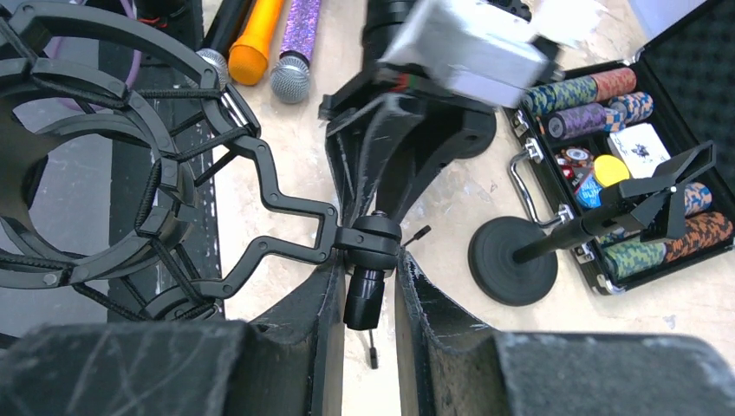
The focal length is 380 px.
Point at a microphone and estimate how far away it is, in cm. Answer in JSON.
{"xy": [289, 82], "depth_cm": 46.2}
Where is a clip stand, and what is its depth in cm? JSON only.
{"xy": [514, 264], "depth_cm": 44.0}
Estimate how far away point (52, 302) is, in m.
0.377
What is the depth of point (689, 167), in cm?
24.9
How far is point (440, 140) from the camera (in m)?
0.227
